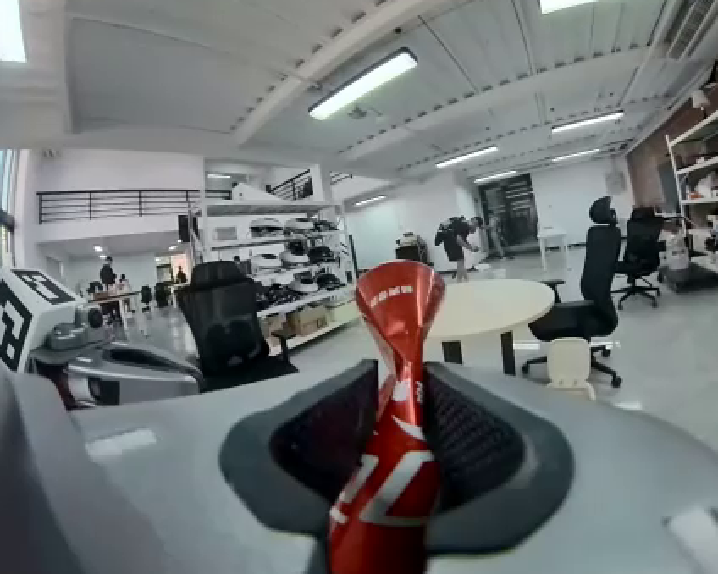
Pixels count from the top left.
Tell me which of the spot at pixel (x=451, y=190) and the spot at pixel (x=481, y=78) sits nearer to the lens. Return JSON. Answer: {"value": "spot at pixel (x=481, y=78)"}
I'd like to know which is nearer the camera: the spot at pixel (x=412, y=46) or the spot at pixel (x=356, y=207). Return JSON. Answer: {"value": "spot at pixel (x=412, y=46)"}
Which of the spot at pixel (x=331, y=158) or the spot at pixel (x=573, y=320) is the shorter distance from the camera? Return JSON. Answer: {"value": "spot at pixel (x=573, y=320)"}
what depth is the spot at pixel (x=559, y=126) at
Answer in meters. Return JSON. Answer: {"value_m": 2.55}
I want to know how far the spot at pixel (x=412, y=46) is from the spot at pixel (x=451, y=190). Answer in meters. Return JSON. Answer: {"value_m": 3.25}
